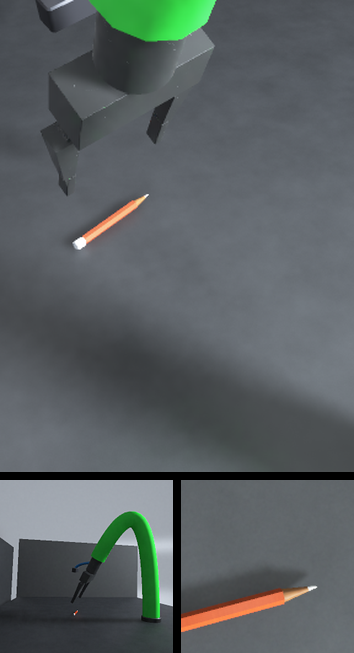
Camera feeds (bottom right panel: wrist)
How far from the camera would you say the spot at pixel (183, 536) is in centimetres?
The photo places the spot at pixel (183, 536) at a depth of 22.1 cm.
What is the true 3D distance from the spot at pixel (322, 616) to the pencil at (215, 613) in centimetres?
The distance separating the spot at pixel (322, 616) and the pencil at (215, 613) is roughly 6.5 cm.
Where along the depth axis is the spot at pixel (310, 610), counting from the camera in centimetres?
The range from the camera to the spot at pixel (310, 610) is 23.1 cm.
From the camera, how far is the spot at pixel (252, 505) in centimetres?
The depth of the spot at pixel (252, 505) is 23.1 cm.
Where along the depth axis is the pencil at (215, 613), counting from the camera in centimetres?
Measured from the camera, the pencil at (215, 613) is 21.2 cm away.
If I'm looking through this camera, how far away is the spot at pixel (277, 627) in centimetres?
From where the picture was taken, the spot at pixel (277, 627) is about 22.6 cm away.
